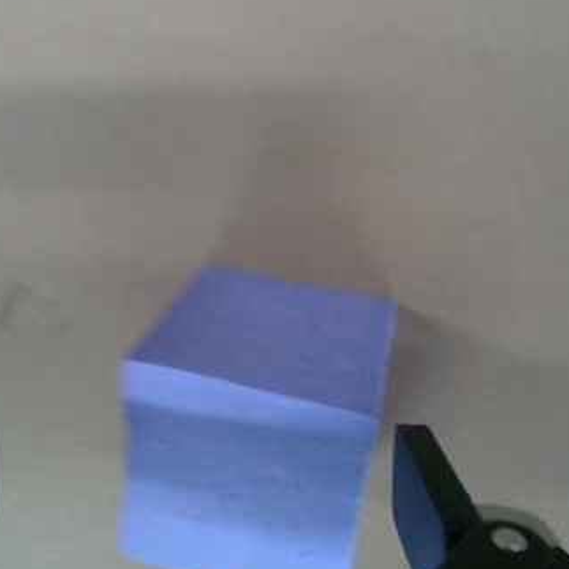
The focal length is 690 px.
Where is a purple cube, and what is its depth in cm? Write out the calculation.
Location: (256, 451)
Opposite edges: (124, 415), (370, 461)
Apparent size = sqrt((370 - 124)^2 + (461 - 415)^2) = 250 px
Physical size: about 5.6 cm
Depth = focal length * physical size / apparent size = 690 * 5.6 / 250 = 15.5 cm
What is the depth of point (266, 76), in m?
0.188
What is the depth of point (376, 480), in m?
0.214
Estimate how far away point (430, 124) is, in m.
0.179
